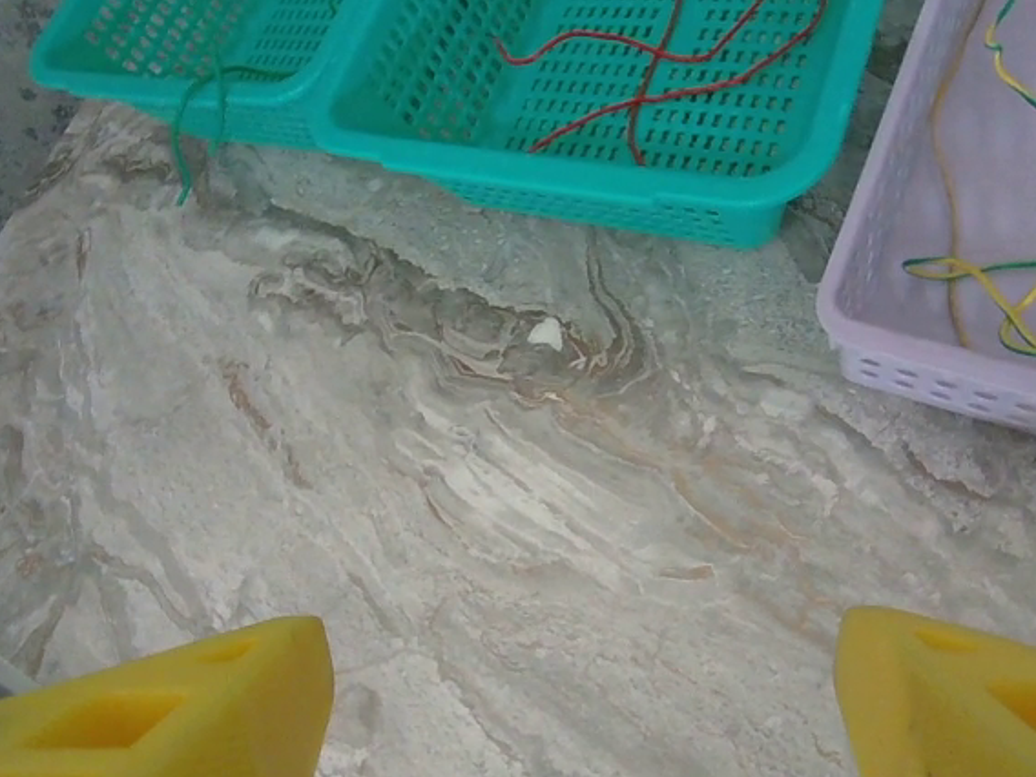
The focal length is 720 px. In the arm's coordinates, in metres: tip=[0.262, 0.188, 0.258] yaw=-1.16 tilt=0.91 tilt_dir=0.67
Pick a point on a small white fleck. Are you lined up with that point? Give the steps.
Small white fleck: pixel (546, 331)
Going straight down, the gripper lands at: (761, 678)
Gap right in the picture ~ -0.095 m
Gap up in the picture ~ 0.180 m
Picture right, in the arm's axes = (cos(yaw), sin(yaw)) = (cos(-1.16), sin(-1.16)) = (0.399, -0.917)
Picture up, in the arm's axes = (-sin(yaw), cos(yaw)) = (0.917, 0.399)
Move = gap right * picture right + gap up * picture up = -0.095 * (0.399, -0.917) + 0.180 * (0.917, 0.399) = (0.127, 0.159) m
Goal = tip + move = (0.262, 0.188) + (0.127, 0.159) = (0.389, 0.347) m
Length of the move = sqrt(0.127**2 + 0.159**2) = 0.203 m
Lined up (within 0.02 m)? 0.203 >= 0.02, so no
